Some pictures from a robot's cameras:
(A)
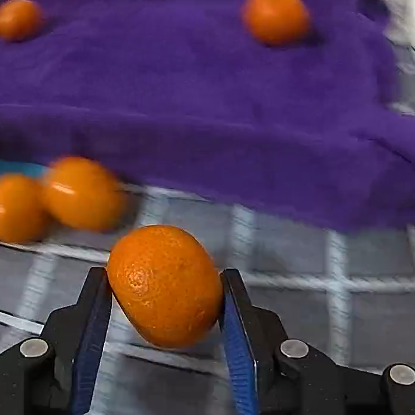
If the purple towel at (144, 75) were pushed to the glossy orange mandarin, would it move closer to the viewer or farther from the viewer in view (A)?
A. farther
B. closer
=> B
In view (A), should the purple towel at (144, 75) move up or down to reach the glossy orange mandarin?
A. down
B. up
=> A
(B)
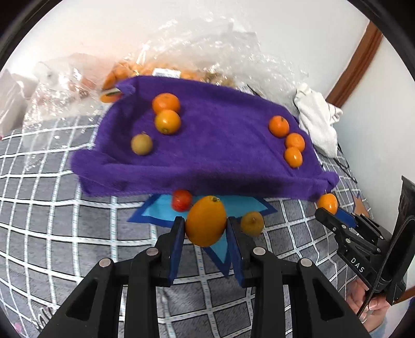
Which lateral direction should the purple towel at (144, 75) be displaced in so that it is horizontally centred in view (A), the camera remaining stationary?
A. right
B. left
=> A
